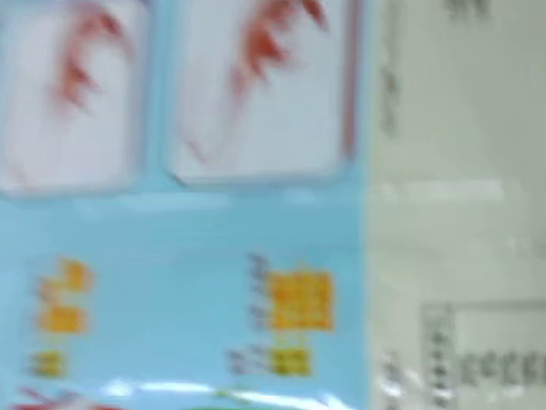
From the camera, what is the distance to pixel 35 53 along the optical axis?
19.6 centimetres

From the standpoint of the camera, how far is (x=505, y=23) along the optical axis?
155mm

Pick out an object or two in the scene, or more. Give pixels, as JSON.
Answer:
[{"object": "snack", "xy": [245, 228]}]

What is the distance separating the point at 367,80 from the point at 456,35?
16mm

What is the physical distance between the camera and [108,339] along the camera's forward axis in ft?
0.61

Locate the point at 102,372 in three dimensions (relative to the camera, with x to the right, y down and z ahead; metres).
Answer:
(-0.033, 0.032, 0.188)

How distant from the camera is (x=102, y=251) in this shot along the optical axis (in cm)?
18.8

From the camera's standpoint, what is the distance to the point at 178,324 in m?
0.18

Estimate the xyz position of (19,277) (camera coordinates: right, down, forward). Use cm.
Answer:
(-5.0, 1.5, 19.8)

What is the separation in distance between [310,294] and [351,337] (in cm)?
1.0

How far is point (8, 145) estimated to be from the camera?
0.20 meters

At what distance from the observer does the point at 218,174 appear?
0.570 feet

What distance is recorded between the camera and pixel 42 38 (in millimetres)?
196

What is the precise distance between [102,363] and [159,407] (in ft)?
0.05
